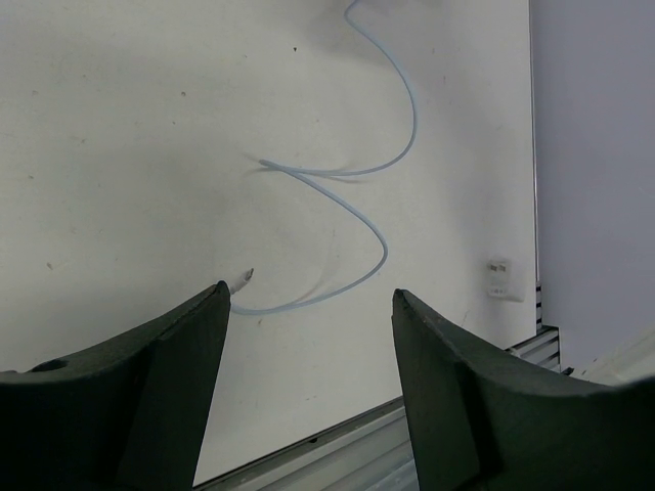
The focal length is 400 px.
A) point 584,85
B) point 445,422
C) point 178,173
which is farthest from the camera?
point 584,85

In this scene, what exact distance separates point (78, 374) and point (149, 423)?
24 millimetres

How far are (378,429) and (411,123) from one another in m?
0.336

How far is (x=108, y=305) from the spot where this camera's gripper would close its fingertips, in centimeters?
16.7

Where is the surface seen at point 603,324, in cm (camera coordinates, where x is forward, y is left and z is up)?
(68.3, -47.8, -13.2)

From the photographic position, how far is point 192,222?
28.7 cm

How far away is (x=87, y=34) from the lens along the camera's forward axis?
0.243 meters

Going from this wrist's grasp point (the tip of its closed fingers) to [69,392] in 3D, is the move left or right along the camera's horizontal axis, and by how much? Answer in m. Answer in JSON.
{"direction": "left", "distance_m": 0.032}

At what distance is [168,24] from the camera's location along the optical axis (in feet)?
0.902

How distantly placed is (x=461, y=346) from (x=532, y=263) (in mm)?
669

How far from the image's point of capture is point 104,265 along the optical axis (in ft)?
0.818

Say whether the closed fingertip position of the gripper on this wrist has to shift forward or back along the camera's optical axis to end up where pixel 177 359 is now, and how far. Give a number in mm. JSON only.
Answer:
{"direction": "back", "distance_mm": 49}

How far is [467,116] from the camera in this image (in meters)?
0.535

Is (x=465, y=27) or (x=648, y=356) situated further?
(x=465, y=27)

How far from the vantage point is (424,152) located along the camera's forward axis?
470 millimetres

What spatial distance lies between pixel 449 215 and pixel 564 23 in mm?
485

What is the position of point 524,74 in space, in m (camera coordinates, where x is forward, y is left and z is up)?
(0.658, -0.329, 0.289)

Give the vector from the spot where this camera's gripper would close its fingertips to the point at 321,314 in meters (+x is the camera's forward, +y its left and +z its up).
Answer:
(0.217, -0.002, -0.043)

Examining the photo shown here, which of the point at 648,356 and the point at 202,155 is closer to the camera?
the point at 202,155

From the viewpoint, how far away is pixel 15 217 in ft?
0.722

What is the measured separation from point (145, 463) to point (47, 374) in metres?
0.031

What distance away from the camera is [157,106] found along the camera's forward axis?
0.270 metres

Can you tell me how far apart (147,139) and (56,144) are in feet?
0.173

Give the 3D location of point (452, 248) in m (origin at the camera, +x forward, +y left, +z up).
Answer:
(0.509, -0.161, 0.000)

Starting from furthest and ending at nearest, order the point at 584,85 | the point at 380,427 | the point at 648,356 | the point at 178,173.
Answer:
1. the point at 584,85
2. the point at 380,427
3. the point at 648,356
4. the point at 178,173

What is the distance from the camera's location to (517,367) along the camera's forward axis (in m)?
0.078

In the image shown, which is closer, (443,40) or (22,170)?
(22,170)
